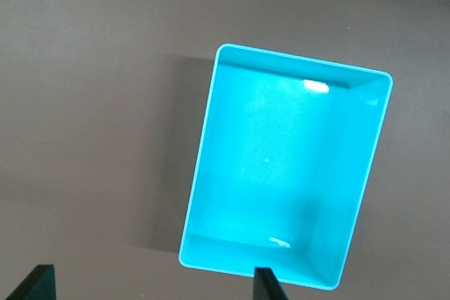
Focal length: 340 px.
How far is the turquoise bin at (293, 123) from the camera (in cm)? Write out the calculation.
Physical size ≈ 25.6 cm
Edges: (197, 153), (365, 184)
Size in pixels = √((365 − 197)² + (184 − 153)²) = 171 px
Depth = focal length × physical size ÷ size in pixels = 340 × 25.6 ÷ 171 = 50.9 cm
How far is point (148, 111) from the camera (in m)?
0.562
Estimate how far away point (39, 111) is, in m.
0.564
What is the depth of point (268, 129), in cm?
56.4
